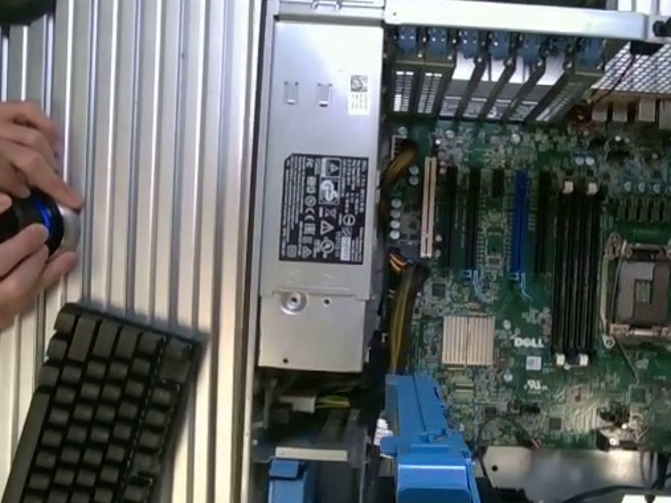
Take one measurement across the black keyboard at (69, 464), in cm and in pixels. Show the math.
Real span ≈ 12.2 cm
Edge pixels: (18, 448), (152, 491)
Span in pixels = √((152 - 18)² + (491 - 448)²) = 141 px
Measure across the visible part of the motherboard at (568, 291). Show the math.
Real span ≈ 29.1 cm
Edge pixels: (568, 123), (568, 448)
Span in pixels = 448 - 123 = 325 px
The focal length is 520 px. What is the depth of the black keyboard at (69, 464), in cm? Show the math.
Depth = focal length · real span / span in pixels = 520 · 12.2 / 141 = 45.0 cm
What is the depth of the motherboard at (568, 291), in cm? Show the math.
Depth = focal length · real span / span in pixels = 520 · 29.1 / 325 = 46.6 cm
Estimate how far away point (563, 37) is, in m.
0.317
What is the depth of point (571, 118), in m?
0.457
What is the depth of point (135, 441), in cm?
45.0
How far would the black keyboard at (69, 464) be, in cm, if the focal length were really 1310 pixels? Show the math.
Depth = focal length · real span / span in pixels = 1310 · 12.2 / 141 = 113.3 cm
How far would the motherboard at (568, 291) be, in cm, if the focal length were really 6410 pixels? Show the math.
Depth = focal length · real span / span in pixels = 6410 · 29.1 / 325 = 573.9 cm
